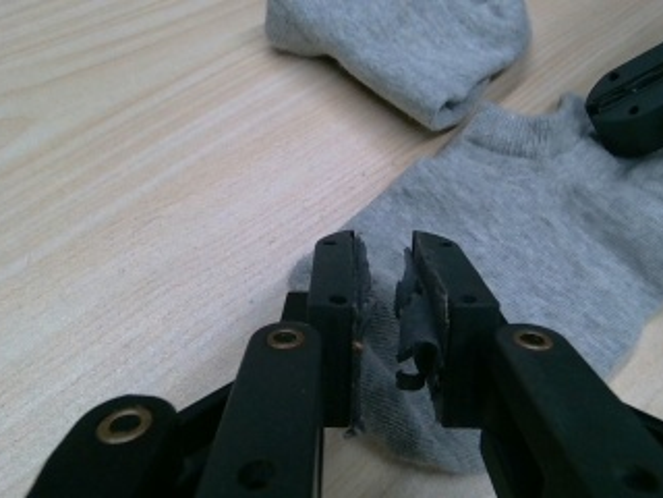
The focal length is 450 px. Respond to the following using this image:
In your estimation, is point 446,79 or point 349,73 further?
point 349,73

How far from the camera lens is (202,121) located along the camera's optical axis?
15.4 centimetres

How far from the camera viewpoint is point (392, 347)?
9.7 cm

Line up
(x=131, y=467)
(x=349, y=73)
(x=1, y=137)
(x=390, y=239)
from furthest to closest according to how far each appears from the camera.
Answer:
(x=349, y=73), (x=1, y=137), (x=390, y=239), (x=131, y=467)

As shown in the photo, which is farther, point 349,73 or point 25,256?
point 349,73

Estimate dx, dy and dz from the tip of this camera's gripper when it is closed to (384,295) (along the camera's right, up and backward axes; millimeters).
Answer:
(-1, -3, 10)

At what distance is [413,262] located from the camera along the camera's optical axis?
0.10 m

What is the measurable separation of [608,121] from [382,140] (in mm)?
73

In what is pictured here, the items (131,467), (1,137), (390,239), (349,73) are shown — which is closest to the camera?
(131,467)

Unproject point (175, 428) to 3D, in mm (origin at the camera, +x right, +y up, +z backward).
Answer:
(-20, -24, -59)

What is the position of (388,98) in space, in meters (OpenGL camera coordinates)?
(0.019, 0.050, -0.149)

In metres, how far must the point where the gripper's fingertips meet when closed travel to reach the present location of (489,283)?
0.03

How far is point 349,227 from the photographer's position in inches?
4.99

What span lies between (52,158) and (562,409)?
15.3 cm

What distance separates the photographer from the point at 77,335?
0.12 metres

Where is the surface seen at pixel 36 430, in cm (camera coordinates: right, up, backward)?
(-6.7, -4.1, -10.4)

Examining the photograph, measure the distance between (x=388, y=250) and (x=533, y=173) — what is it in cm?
6.4

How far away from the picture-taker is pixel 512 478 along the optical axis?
0.06 m

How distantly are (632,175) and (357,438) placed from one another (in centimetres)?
12.6

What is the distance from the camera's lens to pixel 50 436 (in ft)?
0.34

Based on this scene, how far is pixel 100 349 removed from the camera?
0.11m

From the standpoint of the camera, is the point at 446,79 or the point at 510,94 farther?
the point at 510,94

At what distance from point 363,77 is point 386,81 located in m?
0.01

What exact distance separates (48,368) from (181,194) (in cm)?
5.8

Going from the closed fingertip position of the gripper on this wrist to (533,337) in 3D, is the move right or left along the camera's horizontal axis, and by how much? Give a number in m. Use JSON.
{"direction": "right", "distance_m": 0.018}

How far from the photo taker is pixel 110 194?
0.14 m

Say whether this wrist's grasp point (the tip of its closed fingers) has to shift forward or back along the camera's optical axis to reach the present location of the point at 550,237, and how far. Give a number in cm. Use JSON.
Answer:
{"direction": "forward", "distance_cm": 2.1}
